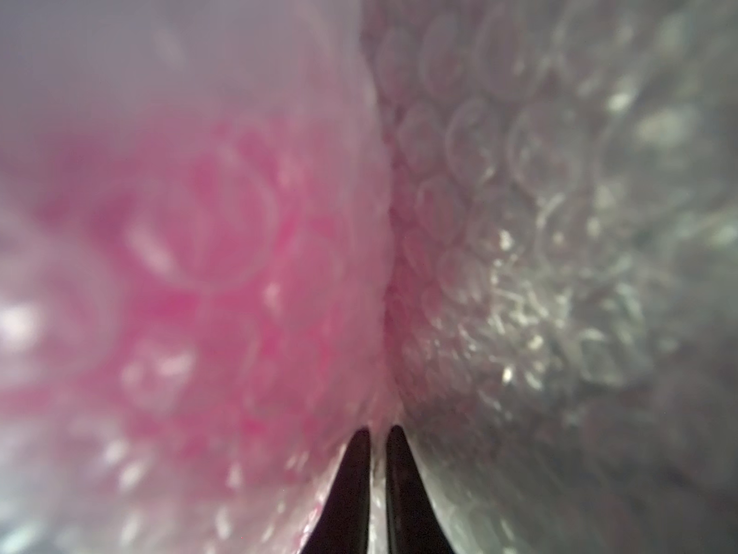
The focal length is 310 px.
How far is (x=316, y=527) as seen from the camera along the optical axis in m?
0.061

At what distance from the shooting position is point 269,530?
0.090 meters

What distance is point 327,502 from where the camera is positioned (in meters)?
0.067

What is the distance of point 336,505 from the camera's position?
6.6 cm

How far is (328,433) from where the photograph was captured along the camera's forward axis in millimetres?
87

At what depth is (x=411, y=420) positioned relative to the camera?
0.288ft

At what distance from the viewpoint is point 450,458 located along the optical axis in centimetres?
8.0

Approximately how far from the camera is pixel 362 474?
0.234ft

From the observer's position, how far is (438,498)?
0.220 ft
